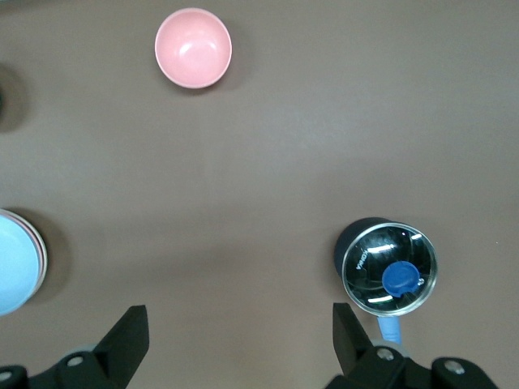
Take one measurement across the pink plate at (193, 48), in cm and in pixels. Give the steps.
True size ≈ 13.9 cm
Edges: (155, 48), (231, 48)
Apparent size = 231 - 155 = 76 px
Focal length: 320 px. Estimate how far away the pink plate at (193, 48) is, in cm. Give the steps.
Depth = focal length · true size / apparent size = 320 · 13.9 / 76 = 58.5 cm
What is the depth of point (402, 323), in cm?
65.1
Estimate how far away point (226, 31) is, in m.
0.570
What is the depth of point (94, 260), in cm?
63.6
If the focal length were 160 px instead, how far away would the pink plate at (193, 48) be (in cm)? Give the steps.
Depth = focal length · true size / apparent size = 160 · 13.9 / 76 = 29.3 cm
